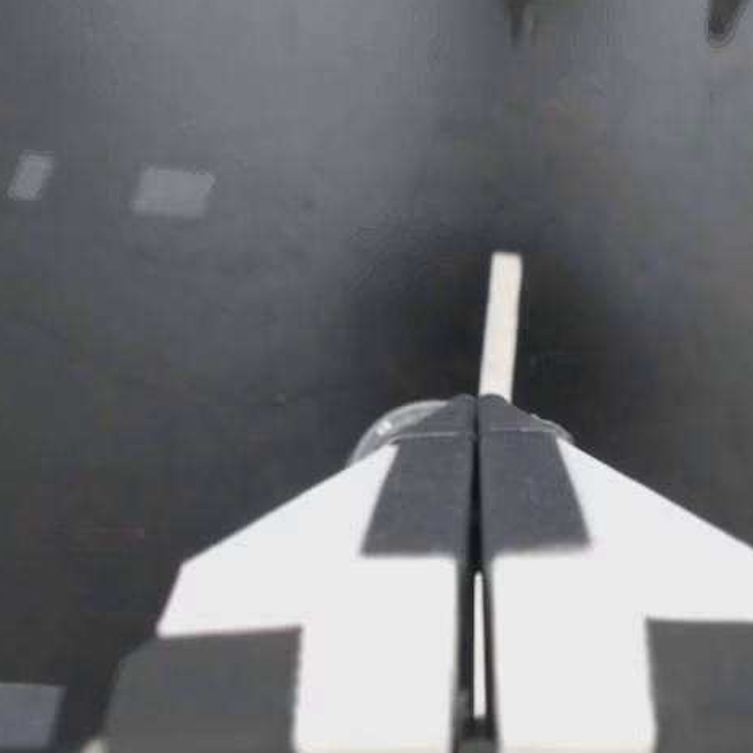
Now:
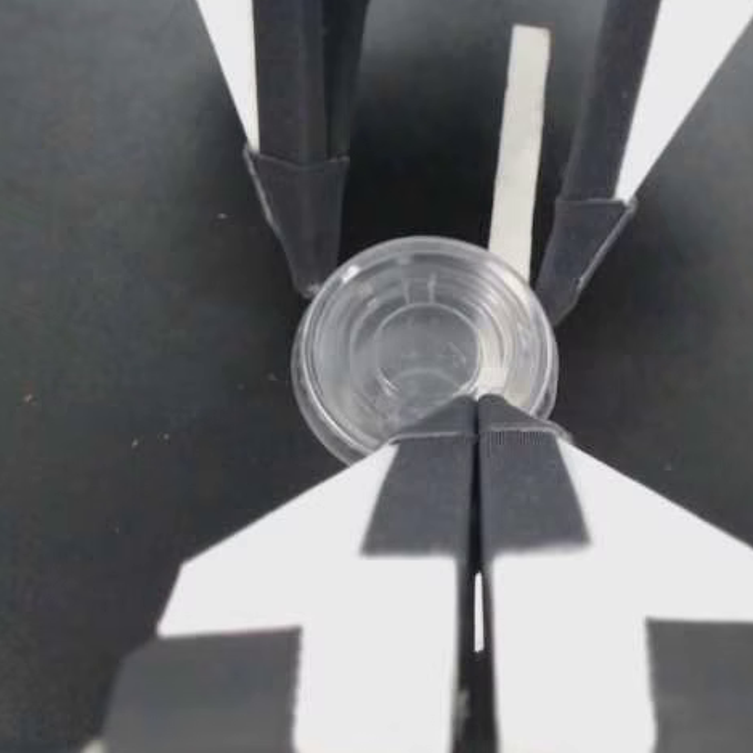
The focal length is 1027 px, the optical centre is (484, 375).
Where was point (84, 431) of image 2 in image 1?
[181, 556]
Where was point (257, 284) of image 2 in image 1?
[307, 447]
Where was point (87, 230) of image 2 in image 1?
[182, 409]
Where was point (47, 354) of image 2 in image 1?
[154, 500]
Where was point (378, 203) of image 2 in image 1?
[395, 385]
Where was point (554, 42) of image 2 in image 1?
[525, 267]
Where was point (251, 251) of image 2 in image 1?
[302, 422]
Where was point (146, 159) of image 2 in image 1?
[225, 357]
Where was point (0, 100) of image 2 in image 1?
[119, 316]
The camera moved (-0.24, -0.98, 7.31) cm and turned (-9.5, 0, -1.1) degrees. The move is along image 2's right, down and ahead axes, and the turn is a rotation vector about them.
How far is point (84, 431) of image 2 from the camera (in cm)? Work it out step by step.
Match in image 1: (181, 556)
Lens distortion: small
Without the rotation = (181, 556) rotated by (9.5, 0, 1.1) degrees = (184, 378)
Parallax in x = 184 - 84 = 100 px
Pixels from centre = 184 - 484 = -300 px
Depth = (focal length · move right - pixels from centre · move ahead) / parallax = (1027 · (-0.24) - (-300) · 7.31) / 100 = (-246.48 - (-2193)) / 100 = 1946.52 / 100 = 19.5 cm
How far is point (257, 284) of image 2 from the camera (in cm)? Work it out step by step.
Match in image 1: (307, 447)
Lens distortion: small
Without the rotation = (307, 447) rotated by (9.5, 0, 1.1) degrees = (307, 273)
Parallax in x = 307 - 257 = 50 px
Pixels from centre = 307 - 484 = -177 px
Depth = (focal length · move right - pixels from centre · move ahead) / parallax = (1027 · (-0.24) - (-177) · 7.31) / 50 = (-246.48 - (-1293.87)) / 50 = 1047.39 / 50 = 20.9 cm
